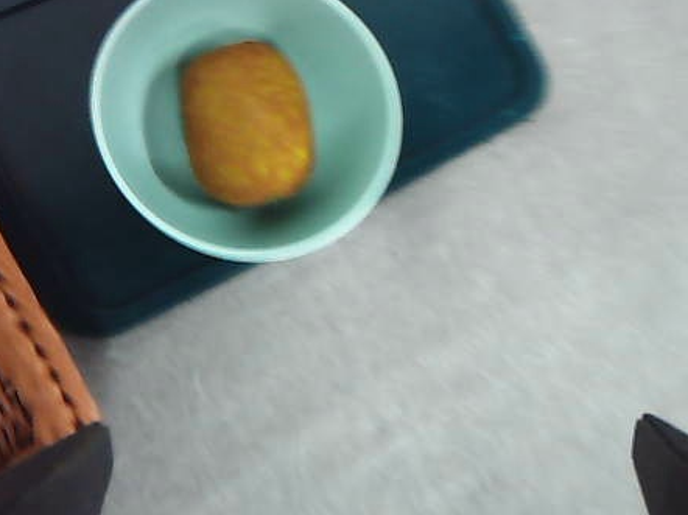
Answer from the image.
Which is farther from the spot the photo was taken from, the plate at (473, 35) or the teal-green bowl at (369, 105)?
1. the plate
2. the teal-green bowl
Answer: 1. the plate
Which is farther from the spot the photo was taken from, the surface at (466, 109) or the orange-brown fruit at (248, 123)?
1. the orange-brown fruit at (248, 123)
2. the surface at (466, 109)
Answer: 2. the surface at (466, 109)
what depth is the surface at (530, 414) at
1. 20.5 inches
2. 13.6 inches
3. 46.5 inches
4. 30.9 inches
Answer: 2. 13.6 inches
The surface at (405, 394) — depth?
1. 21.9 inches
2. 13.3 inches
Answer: 2. 13.3 inches
